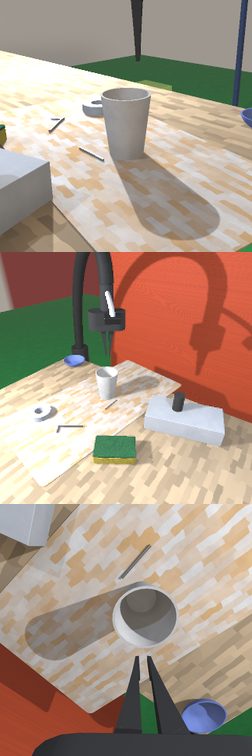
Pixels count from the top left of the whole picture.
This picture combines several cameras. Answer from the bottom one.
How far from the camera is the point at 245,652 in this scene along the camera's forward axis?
1.175 ft

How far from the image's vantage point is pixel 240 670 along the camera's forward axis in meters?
0.376

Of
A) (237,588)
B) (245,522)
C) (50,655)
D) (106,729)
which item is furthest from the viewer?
(106,729)

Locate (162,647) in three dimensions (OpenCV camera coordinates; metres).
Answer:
(0.071, 0.035, 0.356)

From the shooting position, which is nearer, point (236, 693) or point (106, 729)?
point (236, 693)

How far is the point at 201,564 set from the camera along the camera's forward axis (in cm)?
29.0

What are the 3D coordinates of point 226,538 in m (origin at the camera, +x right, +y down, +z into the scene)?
(0.153, -0.139, 0.274)

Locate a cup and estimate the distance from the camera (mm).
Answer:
[145, 615], 309 mm

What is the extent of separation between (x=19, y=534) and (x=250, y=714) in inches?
82.30

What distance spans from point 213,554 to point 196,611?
0.095 metres

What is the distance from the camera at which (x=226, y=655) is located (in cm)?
36.2

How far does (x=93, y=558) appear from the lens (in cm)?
29.2

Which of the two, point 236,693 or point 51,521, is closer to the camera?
point 51,521

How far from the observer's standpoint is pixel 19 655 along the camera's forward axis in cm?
37.2

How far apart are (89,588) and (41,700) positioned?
495mm

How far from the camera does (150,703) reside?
1.623 m

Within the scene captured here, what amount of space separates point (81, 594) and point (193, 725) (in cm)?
38.7

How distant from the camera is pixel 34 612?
0.332 metres

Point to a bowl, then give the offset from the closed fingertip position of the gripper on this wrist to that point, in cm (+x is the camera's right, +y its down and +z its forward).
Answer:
(204, 716), offset (16.8, 17.6, 24.7)
